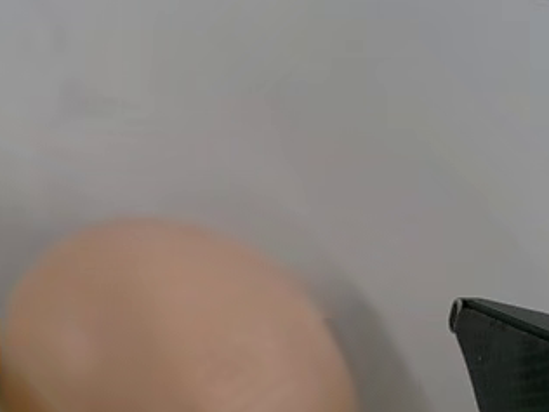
Along the viewing direction, how far away is the surface at (204, 273)? Use cm.
9.0 cm

What margin of depth does the surface at (54, 188) have over the surface at (56, 404)? Use cm.
6.4 cm

How far off is the surface at (317, 367) from whoever took this picture? Use cm.
9.3 cm

Pick the nearer of the surface at (89, 94) and the surface at (311, 402).
the surface at (311, 402)

Say how far the surface at (89, 94) is from the surface at (311, 402). Use cm.
10.2 cm

Please tell me the depth of the surface at (49, 343) as seen from the camera. Use cm.
8.3 cm

Estimate how far the surface at (317, 367) lies from the surface at (56, 404) in the physical scene. Use cm.
3.5 cm

